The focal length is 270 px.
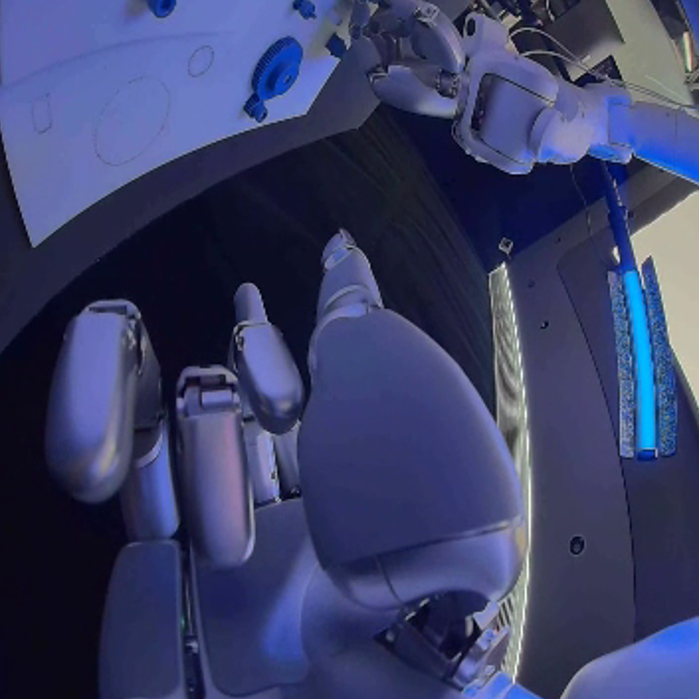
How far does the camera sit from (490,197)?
7.691 ft

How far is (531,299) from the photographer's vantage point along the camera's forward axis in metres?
2.017

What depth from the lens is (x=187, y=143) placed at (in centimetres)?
19.4

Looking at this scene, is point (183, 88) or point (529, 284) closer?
point (183, 88)

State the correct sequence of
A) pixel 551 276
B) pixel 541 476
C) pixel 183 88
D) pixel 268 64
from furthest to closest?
pixel 551 276
pixel 541 476
pixel 268 64
pixel 183 88

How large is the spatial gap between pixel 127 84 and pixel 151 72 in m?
0.018

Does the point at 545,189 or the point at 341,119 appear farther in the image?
the point at 545,189

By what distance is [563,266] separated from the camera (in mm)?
1869

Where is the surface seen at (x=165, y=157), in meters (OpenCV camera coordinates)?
(-0.165, -0.141, 0.181)

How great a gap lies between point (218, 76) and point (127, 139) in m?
0.087

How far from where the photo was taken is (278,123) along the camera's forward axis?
33.5 centimetres

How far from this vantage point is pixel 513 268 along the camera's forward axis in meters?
2.461

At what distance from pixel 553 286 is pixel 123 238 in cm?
258.8

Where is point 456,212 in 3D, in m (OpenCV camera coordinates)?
(1.148, -1.143, 2.575)

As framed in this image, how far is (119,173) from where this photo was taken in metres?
0.143

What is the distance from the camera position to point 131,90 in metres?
0.101

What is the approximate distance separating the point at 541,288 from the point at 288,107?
95.61 inches

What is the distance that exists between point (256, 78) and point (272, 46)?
2.9 centimetres

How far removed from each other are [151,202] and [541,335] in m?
2.246

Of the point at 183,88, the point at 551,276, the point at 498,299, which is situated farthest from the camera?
the point at 498,299

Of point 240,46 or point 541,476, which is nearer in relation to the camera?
point 240,46

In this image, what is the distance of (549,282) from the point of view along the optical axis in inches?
76.09

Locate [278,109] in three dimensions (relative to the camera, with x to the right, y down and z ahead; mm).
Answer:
(-90, -255, 290)
